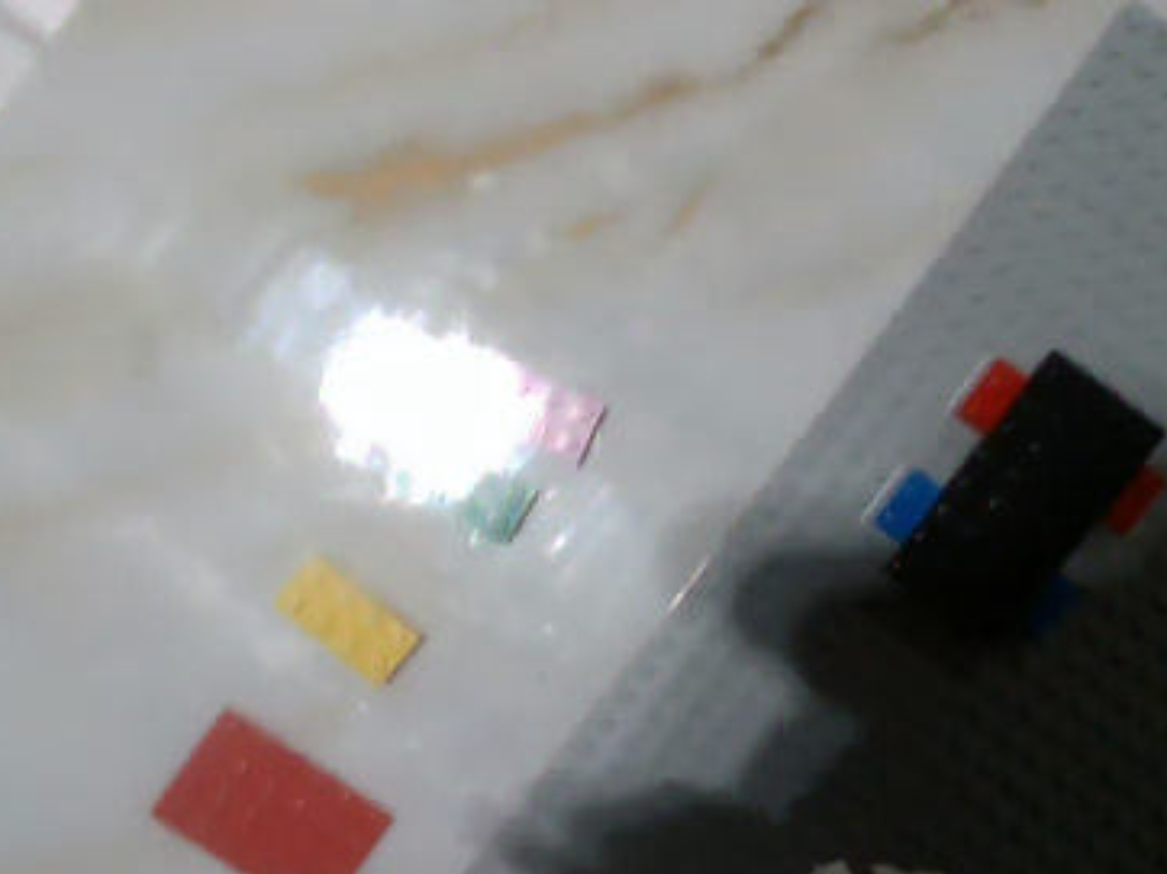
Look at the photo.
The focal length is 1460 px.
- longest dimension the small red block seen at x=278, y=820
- Around 4.7 cm
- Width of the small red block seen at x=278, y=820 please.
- Around 3.0 cm
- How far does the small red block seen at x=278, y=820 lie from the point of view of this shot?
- Around 34.4 cm
